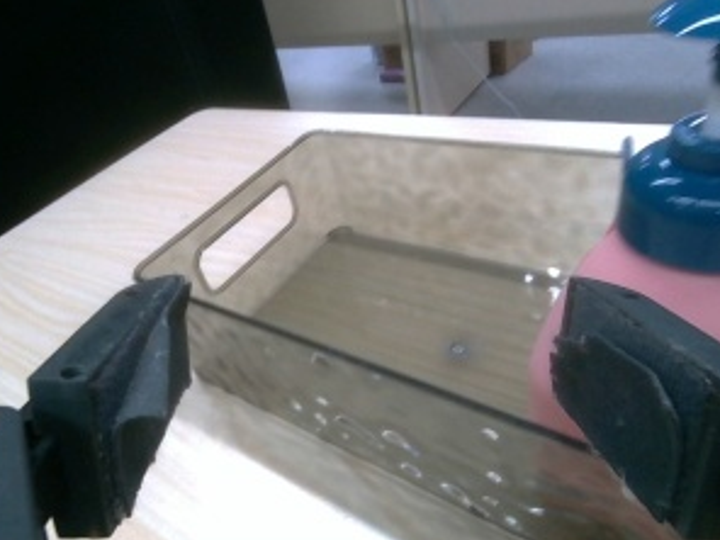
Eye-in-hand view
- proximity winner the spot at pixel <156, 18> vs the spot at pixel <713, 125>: The spot at pixel <713, 125>.
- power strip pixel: Power strip not visible.
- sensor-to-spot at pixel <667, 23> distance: 4 inches.
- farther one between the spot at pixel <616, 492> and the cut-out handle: The cut-out handle.
